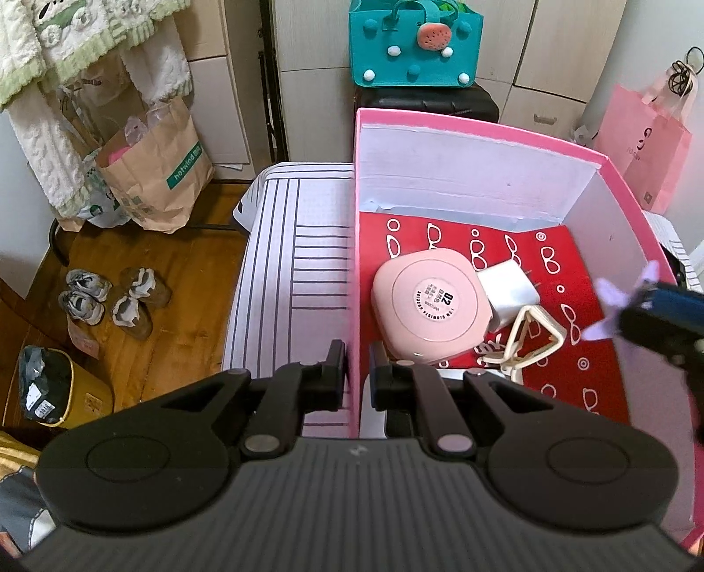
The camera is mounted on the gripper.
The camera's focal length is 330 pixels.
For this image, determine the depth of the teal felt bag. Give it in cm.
58.3 centimeters
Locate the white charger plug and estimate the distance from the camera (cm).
[510, 288], 21.7 centimeters
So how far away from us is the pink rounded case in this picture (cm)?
20.2 centimeters
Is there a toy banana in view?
Nope
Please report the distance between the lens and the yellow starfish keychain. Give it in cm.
I'd need a view that shows the yellow starfish keychain, and this one doesn't.
